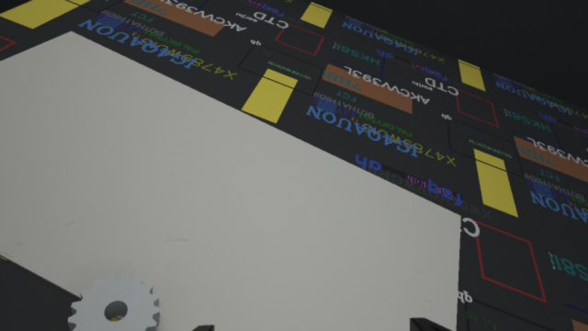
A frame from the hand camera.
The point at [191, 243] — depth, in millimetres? Approximately 335 mm.
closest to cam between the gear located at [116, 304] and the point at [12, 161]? The gear located at [116, 304].
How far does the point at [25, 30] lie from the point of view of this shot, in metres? Approximately 0.479 m.
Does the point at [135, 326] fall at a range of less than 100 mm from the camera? No.
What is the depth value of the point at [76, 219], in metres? Approximately 0.321 m.
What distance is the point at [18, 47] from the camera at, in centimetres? Approximately 45.4 cm.
